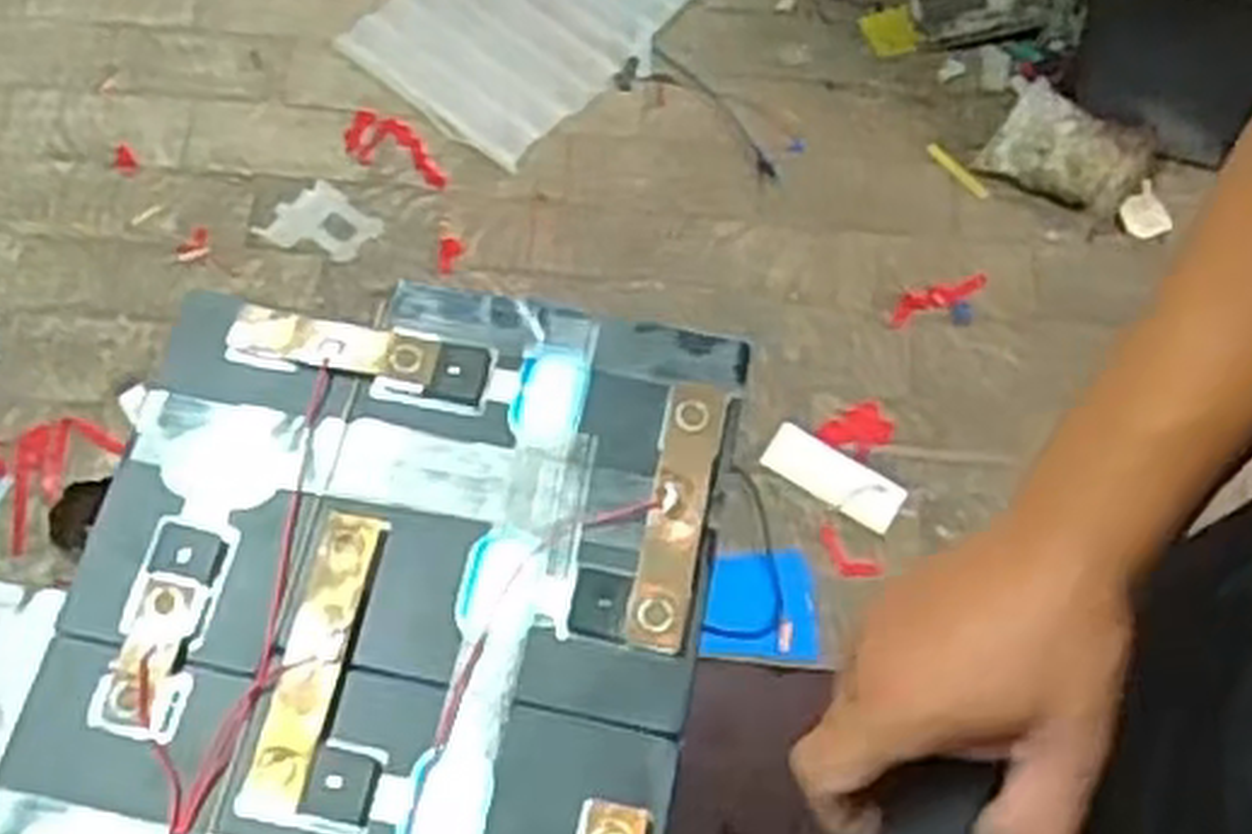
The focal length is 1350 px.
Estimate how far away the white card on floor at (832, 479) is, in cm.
150.2
